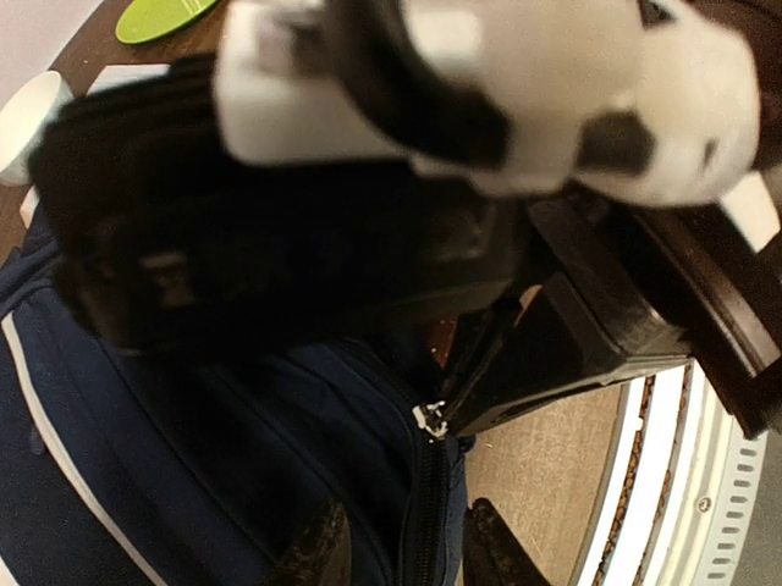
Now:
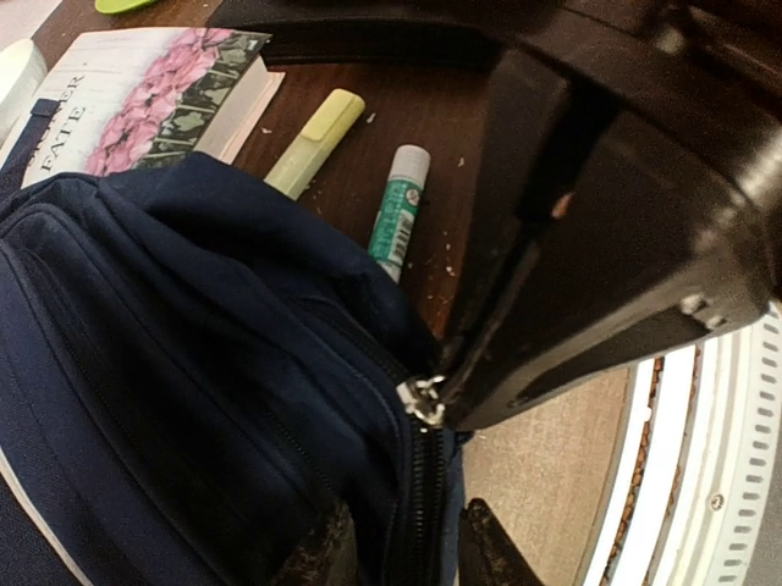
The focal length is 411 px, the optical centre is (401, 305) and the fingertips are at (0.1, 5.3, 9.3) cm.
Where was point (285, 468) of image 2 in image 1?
[319, 468]
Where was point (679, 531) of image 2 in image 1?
[669, 530]
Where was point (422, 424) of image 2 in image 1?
[430, 436]
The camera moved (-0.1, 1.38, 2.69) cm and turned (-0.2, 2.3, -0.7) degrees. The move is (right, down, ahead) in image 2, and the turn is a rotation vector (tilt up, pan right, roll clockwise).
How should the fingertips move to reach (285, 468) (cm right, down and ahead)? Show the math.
Same point in image 1: (319, 468)
Lens distortion: too large to triangulate
Depth ≈ 10.6 cm
Right of the camera ≈ -3.3 cm
Down from the camera ≈ 4.6 cm
Offset = (right, down, depth) − fingertips = (-3.3, 4.6, 10.6) − (0.1, 5.3, 9.3) = (-3.4, -0.7, 1.3) cm
Is that point where the fingertips would close? maybe
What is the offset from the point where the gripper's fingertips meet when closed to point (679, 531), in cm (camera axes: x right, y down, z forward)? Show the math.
Same point in image 1: (669, 530)
Lens distortion: too large to triangulate
Depth ≈ 17.5 cm
Right of the camera ≈ 16.1 cm
Down from the camera ≈ 13.1 cm
Offset = (right, down, depth) − fingertips = (16.1, 13.1, 17.5) − (0.1, 5.3, 9.3) = (16.0, 7.8, 8.2) cm
Is that point where the fingertips would close? no
